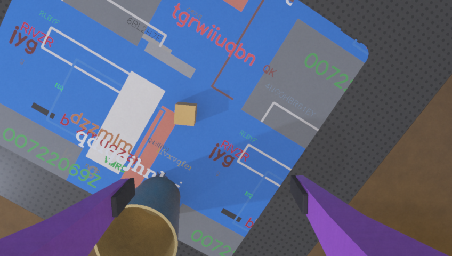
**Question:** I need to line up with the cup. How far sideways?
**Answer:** Left 10.3 cm

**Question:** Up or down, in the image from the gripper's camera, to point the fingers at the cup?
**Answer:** Down

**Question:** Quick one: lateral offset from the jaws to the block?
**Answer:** Left 4.5 cm

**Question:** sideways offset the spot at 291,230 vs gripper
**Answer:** Right 10.0 cm

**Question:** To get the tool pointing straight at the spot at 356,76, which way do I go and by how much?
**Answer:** Right 17.4 cm, up 5.9 cm

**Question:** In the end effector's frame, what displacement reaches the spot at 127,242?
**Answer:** Left 11.1 cm, down 13.5 cm, forward 16.4 cm

